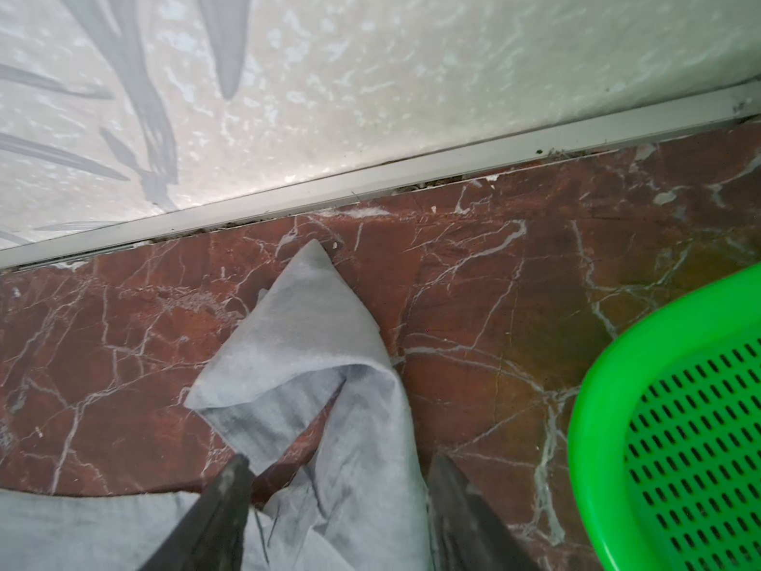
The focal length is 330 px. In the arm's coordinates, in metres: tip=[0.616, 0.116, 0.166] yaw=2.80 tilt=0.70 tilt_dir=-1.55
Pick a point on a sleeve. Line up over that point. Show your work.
Sleeve: pixel (310, 343)
Going straight down, the gripper lands at: (392, 396)
Offset right in the picture ≈ -0.039 m
Offset up in the picture ≈ 0.035 m
Picture right, in the arm's axes = (cos(yaw), sin(yaw)) = (cos(2.80), sin(2.80)) = (-0.942, 0.335)
Picture up, in the arm's axes = (-sin(yaw), cos(yaw)) = (-0.335, -0.942)
Move = offset right × picture right + offset up × picture up = -0.039 × (-0.942, 0.335) + 0.035 × (-0.335, -0.942) = (0.025, -0.046) m
Target = tip + move = (0.616, 0.116) + (0.025, -0.046) = (0.641, 0.070) m
Length of the move = √(0.025² + (-0.046)²) = 0.052 m
Lined up before the move (within 0.02 m)? 0.052 ≥ 0.02, so no
